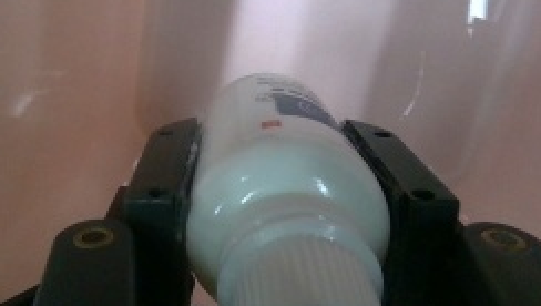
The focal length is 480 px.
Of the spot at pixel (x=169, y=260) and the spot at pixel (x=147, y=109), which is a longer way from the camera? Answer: Farther: the spot at pixel (x=147, y=109)
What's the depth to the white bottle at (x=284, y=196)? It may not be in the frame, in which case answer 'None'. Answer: It's 72 mm away.
